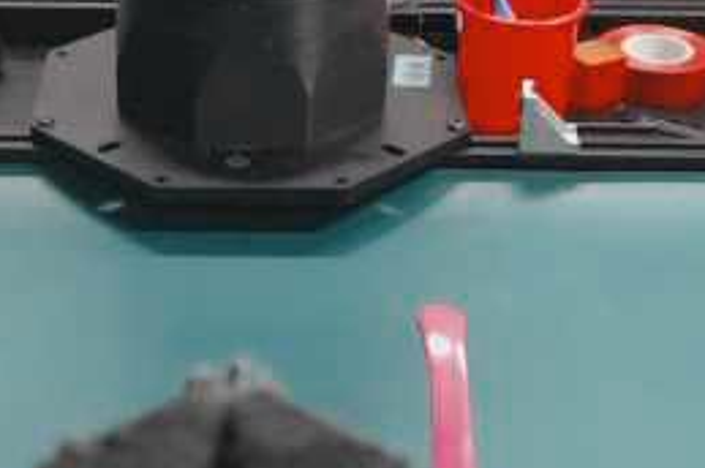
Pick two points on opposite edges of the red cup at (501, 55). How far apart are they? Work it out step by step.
Real size ~ 5.4 cm
Edges: (458, 55), (572, 55)
Size in the image = 572 - 458 = 114 px
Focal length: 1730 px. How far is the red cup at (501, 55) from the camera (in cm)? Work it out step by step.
Distance from the camera = focal length * real size / size in the image = 1730 * 5.4 / 114 = 81.9 cm
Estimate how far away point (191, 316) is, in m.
0.694
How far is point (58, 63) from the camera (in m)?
0.846
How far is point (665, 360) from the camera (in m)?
0.675
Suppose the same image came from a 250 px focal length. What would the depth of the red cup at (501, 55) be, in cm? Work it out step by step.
Distance from the camera = focal length * real size / size in the image = 250 * 5.4 / 114 = 11.8 cm
